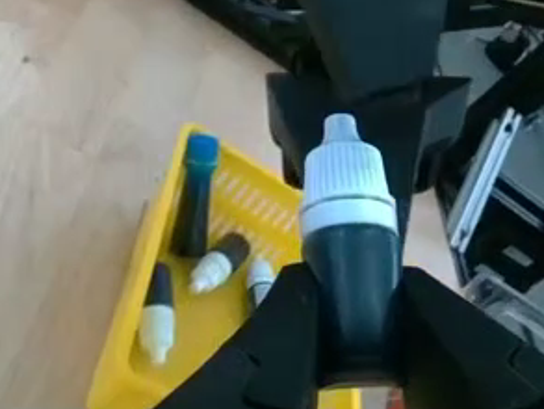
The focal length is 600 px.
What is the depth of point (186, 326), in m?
0.302
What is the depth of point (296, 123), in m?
0.157
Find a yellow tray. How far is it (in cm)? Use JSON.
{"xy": [257, 201], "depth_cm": 34.1}
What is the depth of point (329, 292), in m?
0.100
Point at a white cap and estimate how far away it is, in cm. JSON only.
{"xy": [348, 194], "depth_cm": 10.6}
